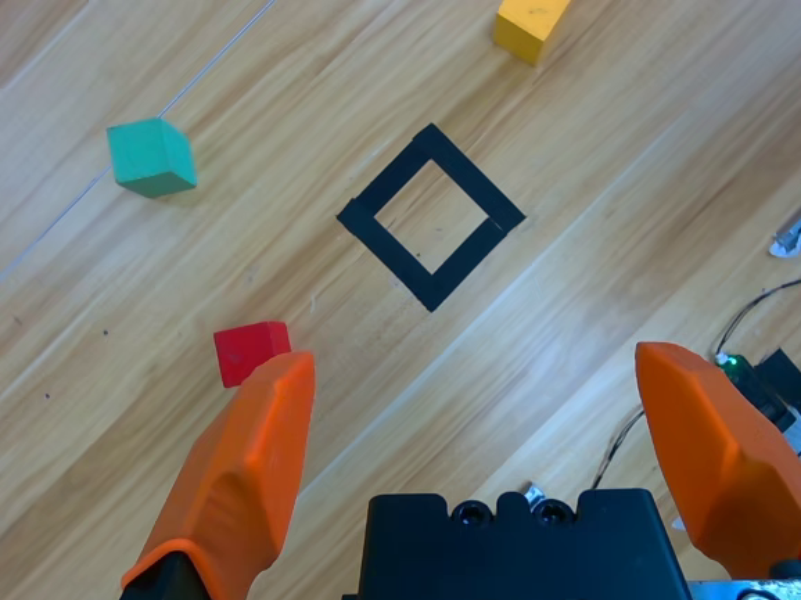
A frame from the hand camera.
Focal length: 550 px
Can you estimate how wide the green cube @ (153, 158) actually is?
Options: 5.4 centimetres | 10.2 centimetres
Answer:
5.4 centimetres
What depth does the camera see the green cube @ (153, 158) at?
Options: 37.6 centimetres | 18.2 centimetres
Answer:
37.6 centimetres
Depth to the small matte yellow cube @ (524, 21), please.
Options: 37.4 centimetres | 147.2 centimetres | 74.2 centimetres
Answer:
37.4 centimetres
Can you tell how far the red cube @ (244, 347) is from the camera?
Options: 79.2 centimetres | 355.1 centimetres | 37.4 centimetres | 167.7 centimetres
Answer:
37.4 centimetres
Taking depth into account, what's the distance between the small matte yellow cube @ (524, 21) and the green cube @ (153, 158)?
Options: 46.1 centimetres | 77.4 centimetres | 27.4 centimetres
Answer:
27.4 centimetres
